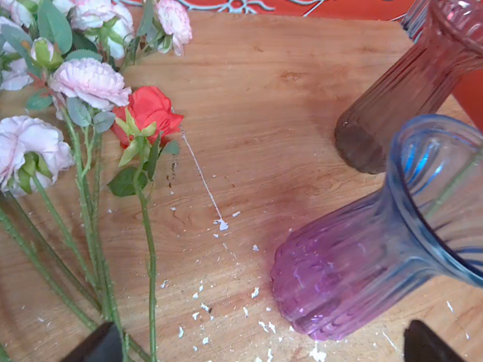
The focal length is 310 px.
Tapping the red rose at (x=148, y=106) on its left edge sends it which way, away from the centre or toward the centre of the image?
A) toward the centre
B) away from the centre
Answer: A
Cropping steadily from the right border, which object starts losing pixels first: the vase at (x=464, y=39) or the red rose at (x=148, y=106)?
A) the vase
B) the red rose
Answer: A
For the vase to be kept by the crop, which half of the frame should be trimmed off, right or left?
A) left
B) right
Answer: A
